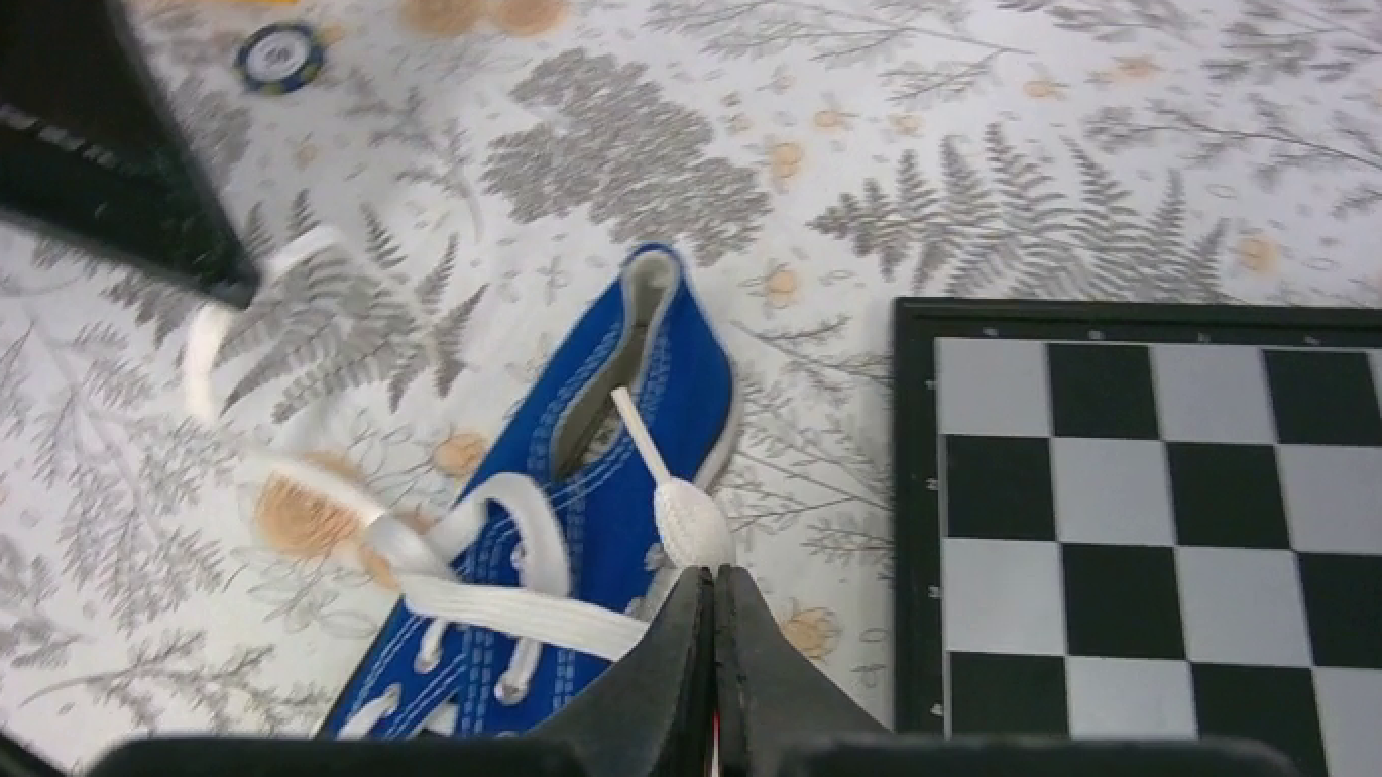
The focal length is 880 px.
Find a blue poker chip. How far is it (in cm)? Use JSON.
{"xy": [281, 57], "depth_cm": 38.5}
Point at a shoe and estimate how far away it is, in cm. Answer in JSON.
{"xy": [531, 570], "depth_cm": 23.2}
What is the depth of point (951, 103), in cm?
35.8
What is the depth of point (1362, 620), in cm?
25.9
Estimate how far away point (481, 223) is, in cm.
35.1
